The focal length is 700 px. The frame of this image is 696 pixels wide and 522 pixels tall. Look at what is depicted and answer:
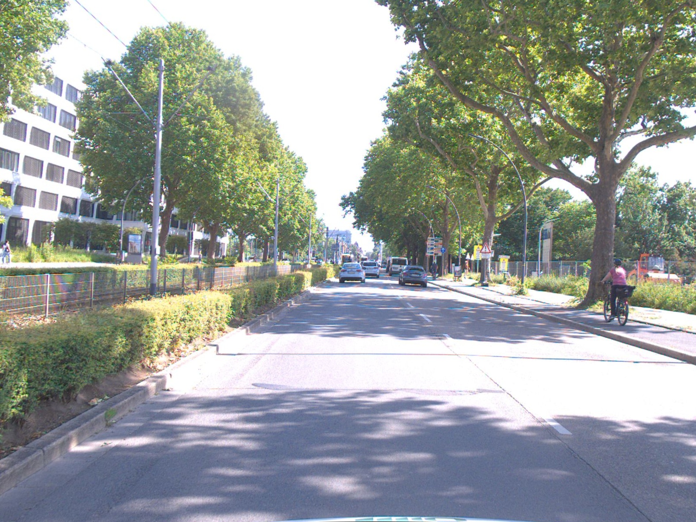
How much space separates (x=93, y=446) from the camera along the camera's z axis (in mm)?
6030

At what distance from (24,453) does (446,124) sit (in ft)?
125

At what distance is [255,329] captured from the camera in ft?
50.5

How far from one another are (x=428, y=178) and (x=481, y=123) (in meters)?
28.0

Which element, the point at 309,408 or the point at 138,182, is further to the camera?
the point at 138,182

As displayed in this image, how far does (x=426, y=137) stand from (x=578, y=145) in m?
18.5

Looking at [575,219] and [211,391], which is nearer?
[211,391]

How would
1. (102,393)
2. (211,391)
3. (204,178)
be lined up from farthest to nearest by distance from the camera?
(204,178)
(211,391)
(102,393)

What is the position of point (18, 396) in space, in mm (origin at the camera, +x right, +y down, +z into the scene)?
(-2440, 954, 5294)

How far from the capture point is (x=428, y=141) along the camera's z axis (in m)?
45.9

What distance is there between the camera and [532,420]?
7033 mm

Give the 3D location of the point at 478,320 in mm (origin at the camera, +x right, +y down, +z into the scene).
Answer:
(3801, 1666, 20391)

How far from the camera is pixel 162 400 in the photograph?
26.2 ft

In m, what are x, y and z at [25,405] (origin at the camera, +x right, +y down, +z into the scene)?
(-2.42, 1.03, 5.37)

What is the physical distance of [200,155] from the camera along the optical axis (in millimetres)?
71345

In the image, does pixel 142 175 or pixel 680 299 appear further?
pixel 142 175

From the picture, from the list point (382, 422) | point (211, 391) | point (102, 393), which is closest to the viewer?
point (382, 422)

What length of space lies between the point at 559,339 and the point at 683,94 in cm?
1306

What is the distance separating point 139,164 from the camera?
6925cm

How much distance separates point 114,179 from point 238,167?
12.6 metres

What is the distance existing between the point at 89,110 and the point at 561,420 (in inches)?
2890

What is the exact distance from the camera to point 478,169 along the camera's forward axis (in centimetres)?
4810

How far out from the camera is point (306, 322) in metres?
17.9
